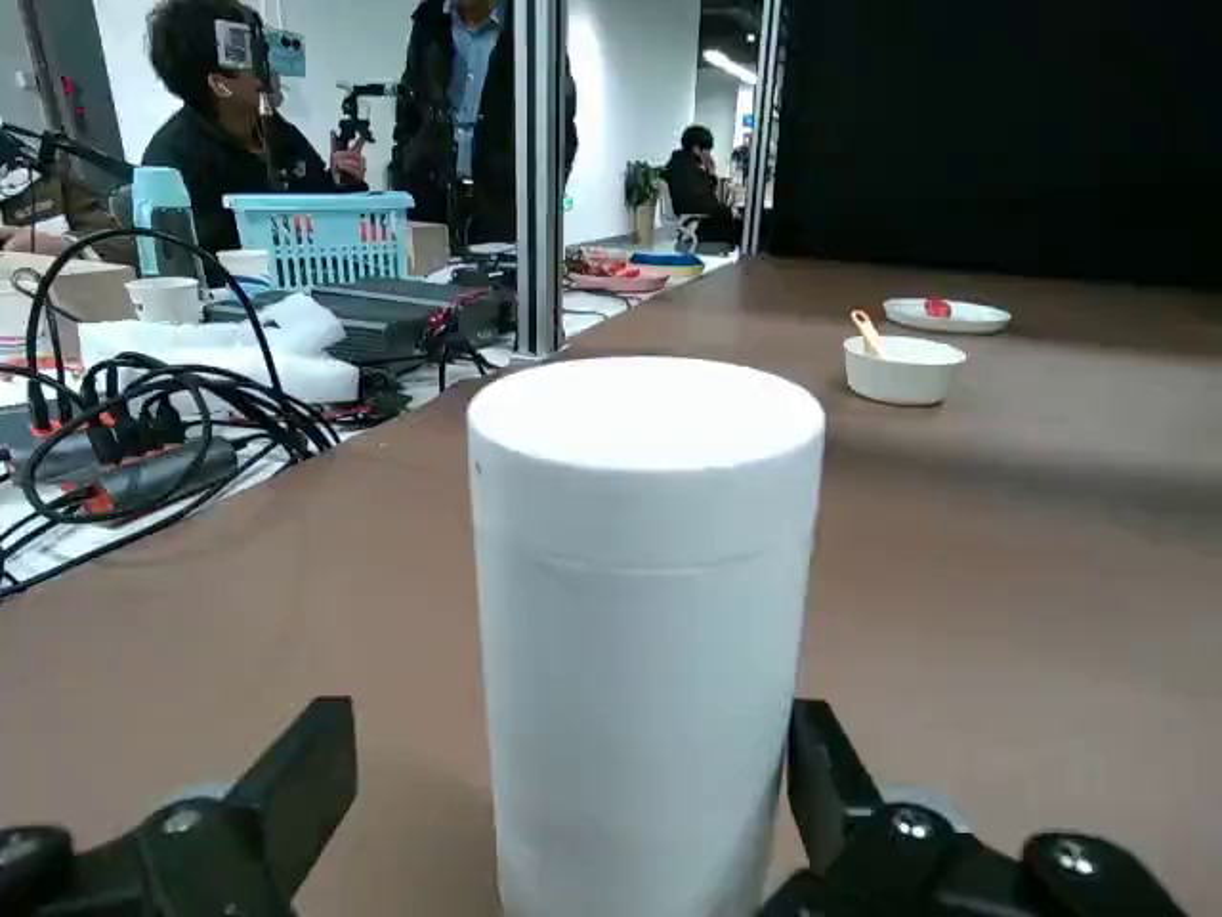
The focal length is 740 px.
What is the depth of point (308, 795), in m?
0.12
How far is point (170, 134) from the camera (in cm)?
149.7
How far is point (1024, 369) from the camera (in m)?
0.88
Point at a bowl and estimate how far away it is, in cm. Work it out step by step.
Pixel: (913, 377)
Edges: (846, 371), (955, 371)
Apparent span = 955 - 846 = 109 px
Actual span ~ 10.2 cm
Depth = focal length * actual span / apparent span = 740 * 10.2 / 109 = 69.2 cm
